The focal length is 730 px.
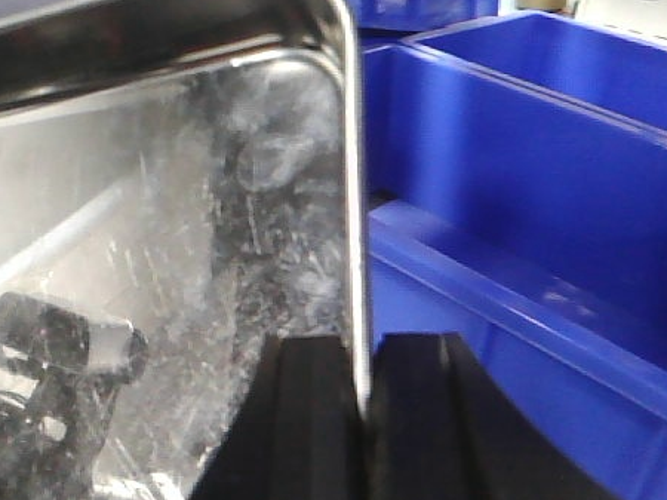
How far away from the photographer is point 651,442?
0.373m

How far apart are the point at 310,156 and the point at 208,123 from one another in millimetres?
33

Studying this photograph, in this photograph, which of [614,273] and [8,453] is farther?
[614,273]

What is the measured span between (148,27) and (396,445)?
0.454 ft

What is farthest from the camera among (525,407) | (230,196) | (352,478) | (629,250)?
(629,250)

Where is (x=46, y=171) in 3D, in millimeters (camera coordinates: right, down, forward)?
(-82, -23, 211)

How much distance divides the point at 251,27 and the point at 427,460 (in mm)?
127

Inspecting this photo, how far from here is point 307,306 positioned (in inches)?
6.18

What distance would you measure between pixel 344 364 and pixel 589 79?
934mm

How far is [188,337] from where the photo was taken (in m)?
0.182

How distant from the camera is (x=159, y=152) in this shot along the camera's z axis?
192 millimetres

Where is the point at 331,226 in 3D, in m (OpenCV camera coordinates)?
(0.000, -0.005, 0.160)

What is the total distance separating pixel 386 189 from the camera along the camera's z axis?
82.9cm

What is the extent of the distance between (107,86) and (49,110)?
0.90 inches

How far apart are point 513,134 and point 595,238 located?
12.0 centimetres

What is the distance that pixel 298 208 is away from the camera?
0.162 metres

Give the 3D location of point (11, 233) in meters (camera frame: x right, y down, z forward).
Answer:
(-0.091, -0.005, 0.213)

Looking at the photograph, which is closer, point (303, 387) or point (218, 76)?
point (303, 387)

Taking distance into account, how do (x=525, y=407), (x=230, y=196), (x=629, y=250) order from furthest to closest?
1. (x=629, y=250)
2. (x=525, y=407)
3. (x=230, y=196)

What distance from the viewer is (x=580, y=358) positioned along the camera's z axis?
0.377m

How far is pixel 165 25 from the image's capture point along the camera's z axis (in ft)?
0.611

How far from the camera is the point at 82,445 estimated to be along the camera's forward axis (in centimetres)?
18.4

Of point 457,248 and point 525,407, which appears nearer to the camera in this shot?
point 525,407
